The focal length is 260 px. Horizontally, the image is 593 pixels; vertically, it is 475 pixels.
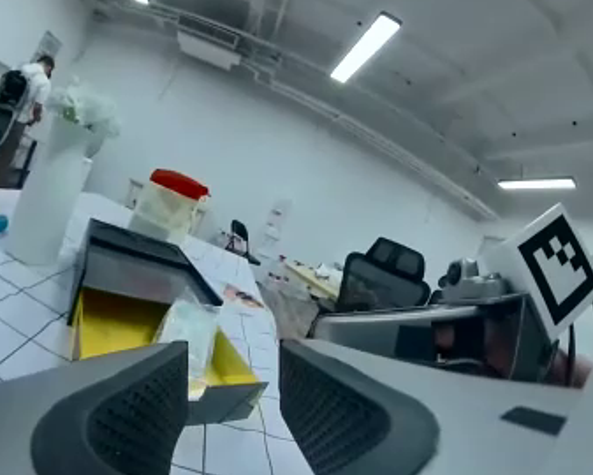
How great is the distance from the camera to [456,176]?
15.431 ft

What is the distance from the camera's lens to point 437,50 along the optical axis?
2.798 metres

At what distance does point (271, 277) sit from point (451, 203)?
12.302ft

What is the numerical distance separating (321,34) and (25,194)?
401.5 cm

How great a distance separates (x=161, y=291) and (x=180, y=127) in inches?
154.53

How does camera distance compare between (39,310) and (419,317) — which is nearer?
(419,317)

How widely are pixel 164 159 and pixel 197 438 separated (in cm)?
400.9

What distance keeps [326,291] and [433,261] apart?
161.09 inches

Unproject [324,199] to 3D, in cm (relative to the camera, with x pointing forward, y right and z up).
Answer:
(425.4, 45.6, 59.8)

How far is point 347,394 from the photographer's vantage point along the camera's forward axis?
71 mm

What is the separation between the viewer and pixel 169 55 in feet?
10.924

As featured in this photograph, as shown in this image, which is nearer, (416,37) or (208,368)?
(208,368)

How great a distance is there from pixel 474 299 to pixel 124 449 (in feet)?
0.659

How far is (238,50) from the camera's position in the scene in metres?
3.180

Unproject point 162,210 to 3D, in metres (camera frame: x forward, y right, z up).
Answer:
(0.659, -0.363, 0.072)

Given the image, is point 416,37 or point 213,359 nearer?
point 213,359

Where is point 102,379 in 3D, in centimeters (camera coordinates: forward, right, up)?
(6.3, -5.7, -4.6)

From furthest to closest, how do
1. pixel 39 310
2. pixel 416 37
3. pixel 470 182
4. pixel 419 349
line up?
pixel 470 182, pixel 416 37, pixel 39 310, pixel 419 349

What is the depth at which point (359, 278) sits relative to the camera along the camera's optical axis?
5.237ft

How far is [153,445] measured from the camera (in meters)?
0.077

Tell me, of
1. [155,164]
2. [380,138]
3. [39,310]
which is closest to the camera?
[39,310]

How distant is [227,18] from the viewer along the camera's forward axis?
119.54 inches

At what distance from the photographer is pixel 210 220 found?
12.402 ft
